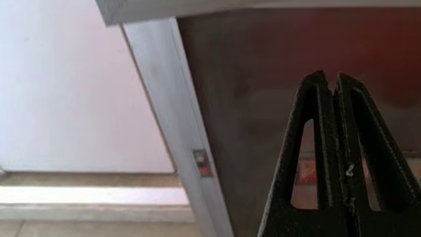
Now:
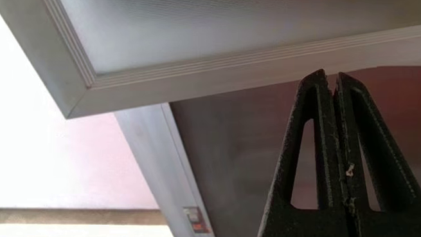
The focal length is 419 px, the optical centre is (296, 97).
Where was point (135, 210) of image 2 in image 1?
[142, 174]
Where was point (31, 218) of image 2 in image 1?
[44, 181]
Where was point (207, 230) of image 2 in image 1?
[212, 174]
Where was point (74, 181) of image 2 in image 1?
[87, 143]
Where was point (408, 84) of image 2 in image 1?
[390, 24]
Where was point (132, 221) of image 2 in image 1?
[140, 184]
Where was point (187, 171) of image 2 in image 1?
[196, 112]
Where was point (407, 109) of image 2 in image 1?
[390, 49]
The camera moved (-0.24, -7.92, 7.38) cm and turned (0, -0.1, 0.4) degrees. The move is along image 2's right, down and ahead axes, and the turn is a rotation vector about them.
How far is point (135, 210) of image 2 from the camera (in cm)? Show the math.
In image 1: (142, 174)
Lens distortion: small
With the camera's turn undone = (142, 174) rotated by (0, 0.1, -0.4) degrees = (143, 175)
Disparity in y = 175 − 210 = -35 px
Pixels from centre = 175 − 97 = 78 px
Depth = (focal length × move down − pixels from centre × move ahead) / disparity = (419 × (-7.92) − 78 × 7.38) / (-35) = (-3318.48 − 575.64) / (-35) = -3894.12 / (-35) = 111.3 cm
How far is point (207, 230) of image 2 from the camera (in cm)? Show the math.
In image 1: (212, 174)
Lens distortion: small
With the camera's turn undone = (212, 174) rotated by (0, 0.1, -0.4) degrees = (213, 175)
Disparity in y = 175 − 230 = -55 px
Pixels from centre = 175 − 97 = 78 px
Depth = (focal length × move down − pixels from centre × move ahead) / disparity = (419 × (-7.92) − 78 × 7.38) / (-55) = (-3318.48 − 575.64) / (-55) = -3894.12 / (-55) = 70.8 cm
